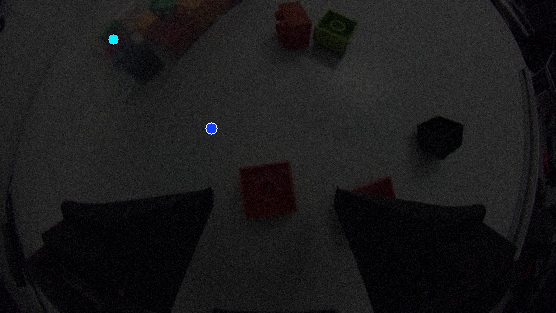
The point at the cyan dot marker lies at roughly 0.089 metres from the camera.
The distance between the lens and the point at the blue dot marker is 0.152 metres.
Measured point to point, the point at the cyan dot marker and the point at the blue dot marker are 0.106 metres apart.
